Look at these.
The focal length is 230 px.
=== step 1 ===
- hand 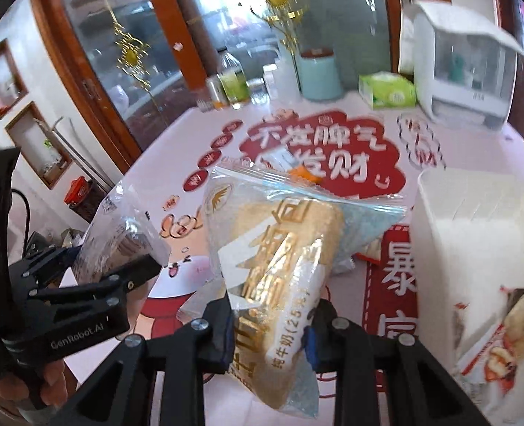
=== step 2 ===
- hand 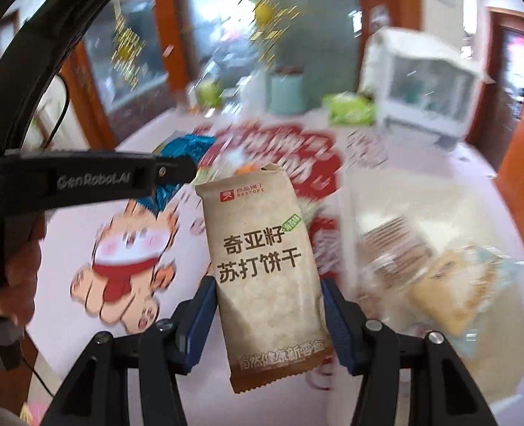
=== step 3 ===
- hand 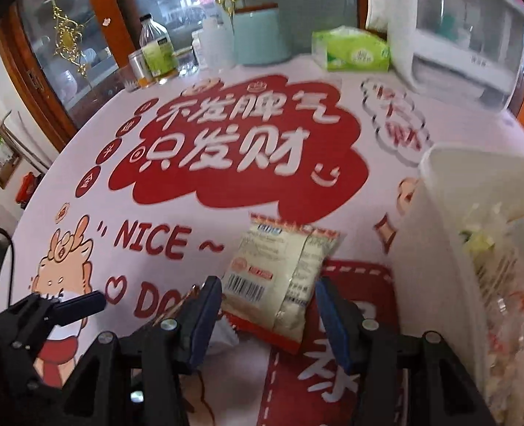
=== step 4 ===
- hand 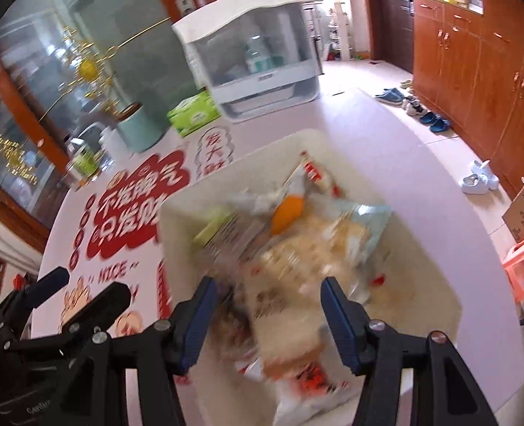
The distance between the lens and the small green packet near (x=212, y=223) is 30.0cm.
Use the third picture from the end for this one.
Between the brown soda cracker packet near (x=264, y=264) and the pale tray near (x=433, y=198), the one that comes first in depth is the brown soda cracker packet.
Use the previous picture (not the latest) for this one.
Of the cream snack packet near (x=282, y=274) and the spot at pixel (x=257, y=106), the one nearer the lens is the cream snack packet near (x=282, y=274).
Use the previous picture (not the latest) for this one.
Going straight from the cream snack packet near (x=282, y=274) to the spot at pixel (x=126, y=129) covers 37.1cm.
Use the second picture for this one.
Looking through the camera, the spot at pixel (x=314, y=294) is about 11.3cm away.
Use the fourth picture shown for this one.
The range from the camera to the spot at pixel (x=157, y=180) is 46.5cm.
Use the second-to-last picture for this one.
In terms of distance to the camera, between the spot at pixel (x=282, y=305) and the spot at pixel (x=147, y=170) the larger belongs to the spot at pixel (x=147, y=170).
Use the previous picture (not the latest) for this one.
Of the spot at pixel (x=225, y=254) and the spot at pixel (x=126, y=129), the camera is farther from the spot at pixel (x=126, y=129).
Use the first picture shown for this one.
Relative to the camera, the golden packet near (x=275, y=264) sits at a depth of 9.3cm.
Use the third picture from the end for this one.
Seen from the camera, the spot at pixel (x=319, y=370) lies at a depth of 18.4cm.
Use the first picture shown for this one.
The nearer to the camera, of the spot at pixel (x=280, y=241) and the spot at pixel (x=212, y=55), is the spot at pixel (x=280, y=241).
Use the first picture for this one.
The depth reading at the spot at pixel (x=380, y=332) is 18.3cm.
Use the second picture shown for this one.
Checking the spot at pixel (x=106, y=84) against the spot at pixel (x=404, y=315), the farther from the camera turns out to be the spot at pixel (x=106, y=84).
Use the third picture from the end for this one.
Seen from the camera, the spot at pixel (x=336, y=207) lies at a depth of 33.9cm.
